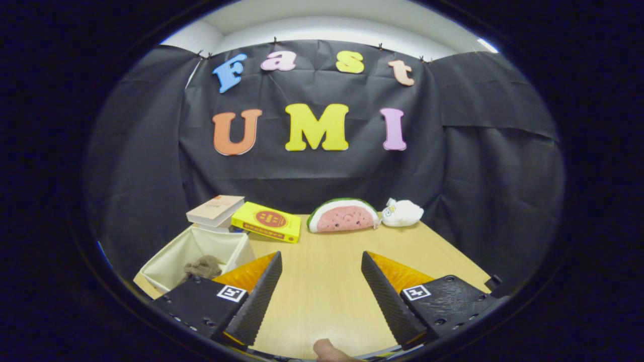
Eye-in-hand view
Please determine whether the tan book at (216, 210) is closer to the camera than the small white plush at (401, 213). yes
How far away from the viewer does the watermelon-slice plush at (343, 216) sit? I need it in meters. 0.626 m or so.
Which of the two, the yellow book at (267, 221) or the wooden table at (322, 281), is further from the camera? The yellow book.
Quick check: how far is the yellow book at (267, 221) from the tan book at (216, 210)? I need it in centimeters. Straight line: 23.7 cm.
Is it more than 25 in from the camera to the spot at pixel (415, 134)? yes
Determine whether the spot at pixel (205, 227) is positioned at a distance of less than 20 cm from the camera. no
